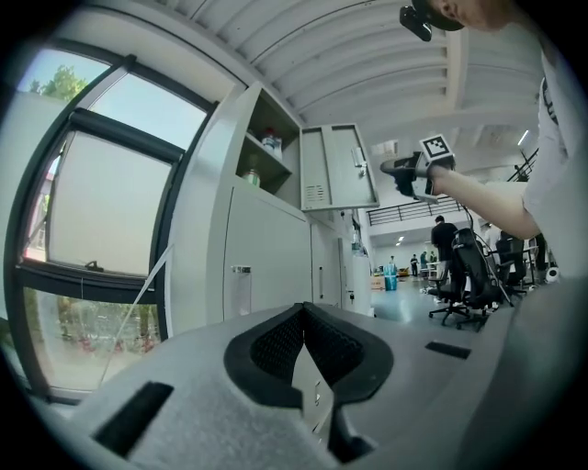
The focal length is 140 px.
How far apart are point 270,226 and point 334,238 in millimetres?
428

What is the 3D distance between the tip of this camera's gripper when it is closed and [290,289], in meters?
0.246

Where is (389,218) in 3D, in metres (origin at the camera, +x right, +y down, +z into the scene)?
(4.251, -0.747, 5.768)

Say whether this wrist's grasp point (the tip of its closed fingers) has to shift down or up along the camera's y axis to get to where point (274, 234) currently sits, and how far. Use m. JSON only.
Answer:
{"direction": "up", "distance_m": 0.054}

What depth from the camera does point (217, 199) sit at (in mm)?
216

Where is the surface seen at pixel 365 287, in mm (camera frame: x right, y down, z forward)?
(477, 374, 891)

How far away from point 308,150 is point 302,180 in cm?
16.4

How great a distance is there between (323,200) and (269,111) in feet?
1.438

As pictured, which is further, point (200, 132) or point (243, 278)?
point (200, 132)

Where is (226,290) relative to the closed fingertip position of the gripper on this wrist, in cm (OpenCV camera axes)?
(-12.6, 3.9, 9.7)

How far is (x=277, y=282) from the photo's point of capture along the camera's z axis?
30.6 cm

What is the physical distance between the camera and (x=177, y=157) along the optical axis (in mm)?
653

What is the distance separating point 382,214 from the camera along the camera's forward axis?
19.672 ft

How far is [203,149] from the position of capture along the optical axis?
1.538 feet

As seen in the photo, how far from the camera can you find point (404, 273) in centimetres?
514.8

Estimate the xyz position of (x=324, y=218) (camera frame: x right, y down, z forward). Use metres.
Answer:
(0.117, -0.069, 0.590)

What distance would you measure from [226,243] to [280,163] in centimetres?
39.8

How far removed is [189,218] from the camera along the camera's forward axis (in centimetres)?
31.2

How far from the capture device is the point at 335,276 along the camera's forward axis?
605mm

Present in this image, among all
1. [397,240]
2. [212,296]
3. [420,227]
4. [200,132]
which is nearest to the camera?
[212,296]

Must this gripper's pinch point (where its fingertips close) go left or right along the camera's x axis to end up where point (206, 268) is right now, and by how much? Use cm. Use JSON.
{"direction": "left", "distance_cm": 14.7}

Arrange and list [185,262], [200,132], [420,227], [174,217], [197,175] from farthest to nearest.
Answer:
1. [420,227]
2. [200,132]
3. [174,217]
4. [197,175]
5. [185,262]

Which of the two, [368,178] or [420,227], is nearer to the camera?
[368,178]

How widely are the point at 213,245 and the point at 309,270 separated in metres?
0.295

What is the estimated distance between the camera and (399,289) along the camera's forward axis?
135.56 inches

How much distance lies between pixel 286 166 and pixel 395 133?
1679mm
